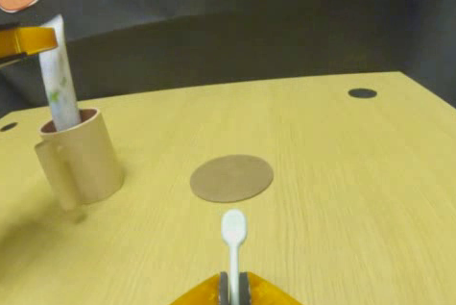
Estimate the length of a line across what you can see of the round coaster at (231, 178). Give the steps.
Physical span ~ 8.4 cm
Edges: (190, 184), (273, 172)
Apparent span = sqrt((273 - 190)**2 + (184 - 172)**2) = 84 px
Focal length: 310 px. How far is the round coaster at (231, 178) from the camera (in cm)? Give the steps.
Distance = focal length * physical span / apparent span = 310 * 8.4 / 84 = 31.0 cm
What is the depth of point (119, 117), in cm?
53.8
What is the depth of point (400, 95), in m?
0.468
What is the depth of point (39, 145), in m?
0.230
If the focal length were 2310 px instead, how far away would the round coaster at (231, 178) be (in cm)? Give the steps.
Distance = focal length * physical span / apparent span = 2310 * 8.4 / 84 = 231.0 cm
